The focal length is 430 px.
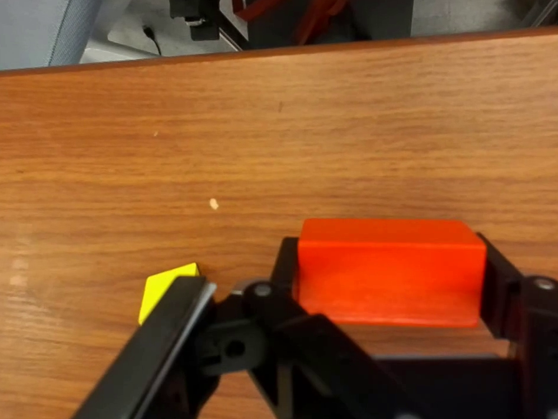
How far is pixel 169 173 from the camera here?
9.43 inches

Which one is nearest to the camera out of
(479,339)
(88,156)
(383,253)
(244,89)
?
(383,253)

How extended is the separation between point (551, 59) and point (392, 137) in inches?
3.04

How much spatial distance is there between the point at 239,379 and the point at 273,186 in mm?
104

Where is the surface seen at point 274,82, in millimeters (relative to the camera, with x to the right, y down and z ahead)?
(-2, -65, 222)

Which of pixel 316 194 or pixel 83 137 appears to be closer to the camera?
pixel 316 194

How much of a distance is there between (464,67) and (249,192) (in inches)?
4.76

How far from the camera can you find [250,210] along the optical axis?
227mm

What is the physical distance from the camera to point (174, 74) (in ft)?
0.78

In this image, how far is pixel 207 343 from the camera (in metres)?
0.11

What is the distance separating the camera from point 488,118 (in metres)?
0.19

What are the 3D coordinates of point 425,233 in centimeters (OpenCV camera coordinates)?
(5.2, 0.8, 14.8)

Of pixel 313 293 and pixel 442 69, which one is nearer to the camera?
pixel 313 293

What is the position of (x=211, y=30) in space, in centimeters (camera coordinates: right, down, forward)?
(-5.5, -14.8, 36.2)

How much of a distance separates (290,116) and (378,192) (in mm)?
59

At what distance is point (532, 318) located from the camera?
0.302 feet

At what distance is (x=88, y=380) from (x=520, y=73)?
0.917ft

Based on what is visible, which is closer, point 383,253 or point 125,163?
point 383,253

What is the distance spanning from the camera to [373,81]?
208mm

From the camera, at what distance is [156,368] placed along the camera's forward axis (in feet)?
0.29

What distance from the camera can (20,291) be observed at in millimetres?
269

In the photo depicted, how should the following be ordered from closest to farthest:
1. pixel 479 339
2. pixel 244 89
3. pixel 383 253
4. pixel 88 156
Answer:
1. pixel 383 253
2. pixel 479 339
3. pixel 244 89
4. pixel 88 156

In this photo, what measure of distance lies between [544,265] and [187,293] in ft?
0.53
